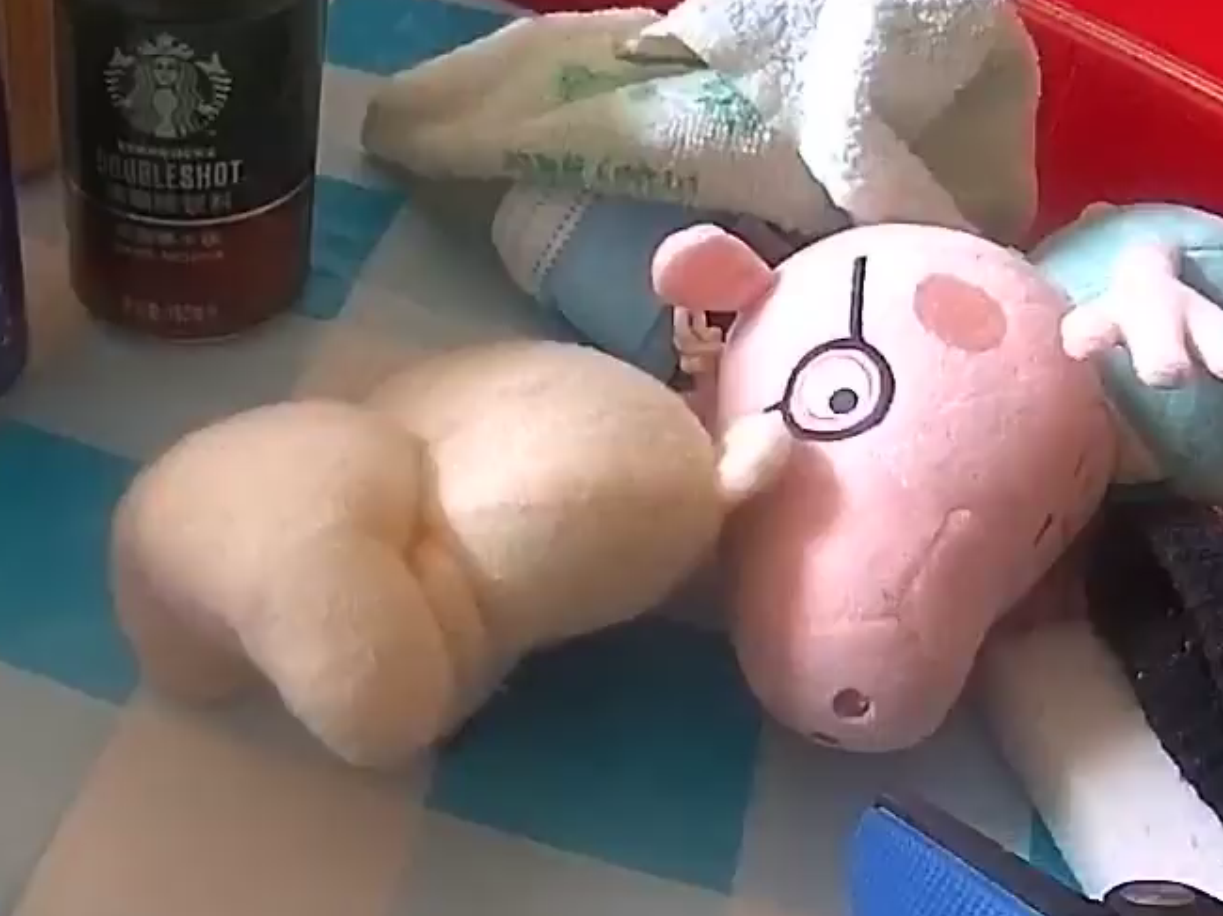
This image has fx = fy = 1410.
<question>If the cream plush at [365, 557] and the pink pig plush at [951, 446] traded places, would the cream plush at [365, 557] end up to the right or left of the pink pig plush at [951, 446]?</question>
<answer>Right.</answer>
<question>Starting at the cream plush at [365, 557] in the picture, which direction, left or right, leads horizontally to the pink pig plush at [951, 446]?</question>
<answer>Right.</answer>
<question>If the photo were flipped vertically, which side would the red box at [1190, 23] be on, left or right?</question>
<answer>Right.</answer>
